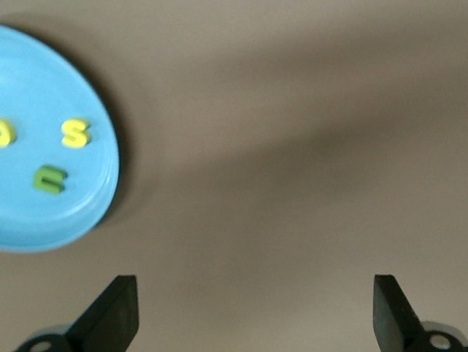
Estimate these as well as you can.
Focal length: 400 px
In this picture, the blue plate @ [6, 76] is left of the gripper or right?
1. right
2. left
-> 2
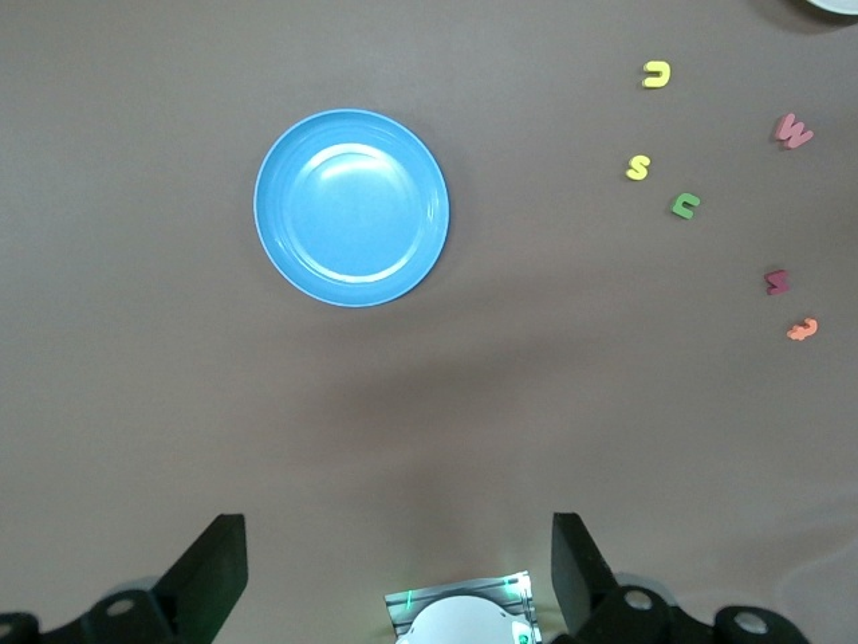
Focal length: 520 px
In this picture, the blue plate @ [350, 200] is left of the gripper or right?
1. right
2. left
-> 2
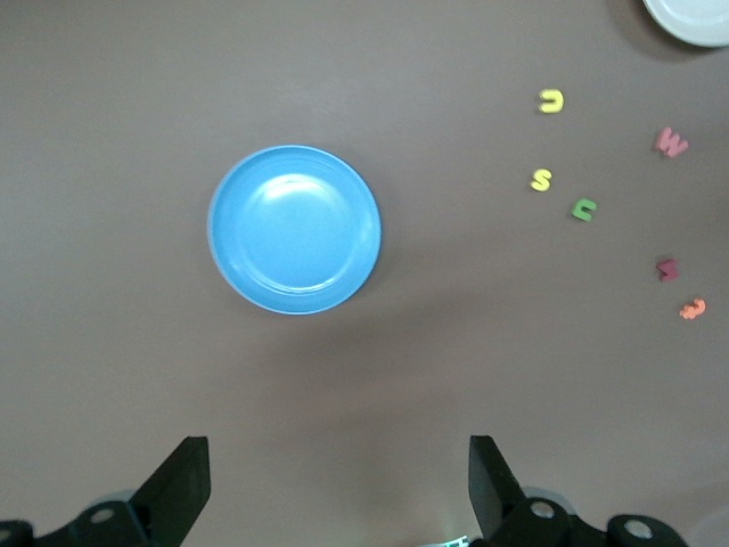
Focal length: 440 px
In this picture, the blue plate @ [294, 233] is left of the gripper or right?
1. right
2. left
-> 2
